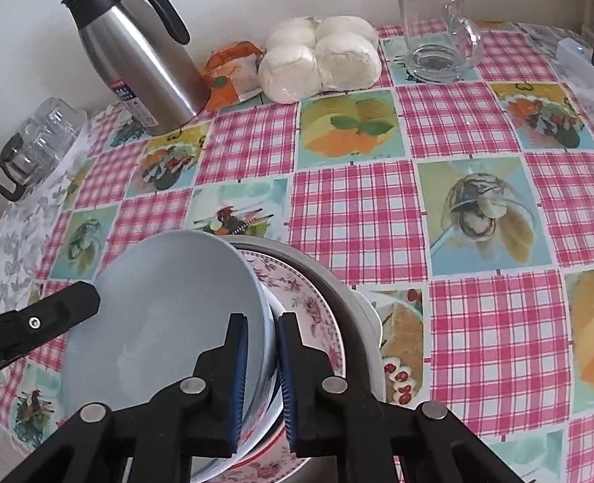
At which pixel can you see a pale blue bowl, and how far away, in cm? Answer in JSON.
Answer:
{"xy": [168, 330], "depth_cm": 14.2}

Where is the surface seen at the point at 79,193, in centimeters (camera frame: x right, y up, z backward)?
(-36.0, 8.0, -44.8)

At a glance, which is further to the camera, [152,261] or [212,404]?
[152,261]

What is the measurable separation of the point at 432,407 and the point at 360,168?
26.8 centimetres

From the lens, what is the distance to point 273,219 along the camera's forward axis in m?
0.314

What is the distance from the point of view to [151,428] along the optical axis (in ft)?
0.194

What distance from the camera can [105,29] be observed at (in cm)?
29.6

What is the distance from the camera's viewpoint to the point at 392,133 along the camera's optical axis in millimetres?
318

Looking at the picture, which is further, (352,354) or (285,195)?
(285,195)

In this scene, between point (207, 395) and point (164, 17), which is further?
point (164, 17)

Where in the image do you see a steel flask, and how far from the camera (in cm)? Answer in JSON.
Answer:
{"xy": [141, 61], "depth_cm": 34.6}

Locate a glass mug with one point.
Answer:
(437,34)

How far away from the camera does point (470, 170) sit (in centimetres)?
27.5

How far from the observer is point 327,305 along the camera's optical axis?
213 mm

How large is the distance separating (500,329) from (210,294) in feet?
0.692

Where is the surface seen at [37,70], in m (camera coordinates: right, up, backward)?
(-0.592, 0.407, -0.496)

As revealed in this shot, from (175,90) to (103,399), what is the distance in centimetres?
41.4

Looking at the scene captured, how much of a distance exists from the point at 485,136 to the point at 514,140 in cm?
3.4

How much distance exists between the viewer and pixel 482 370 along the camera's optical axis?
19.8 cm

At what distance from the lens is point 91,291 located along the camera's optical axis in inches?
5.31
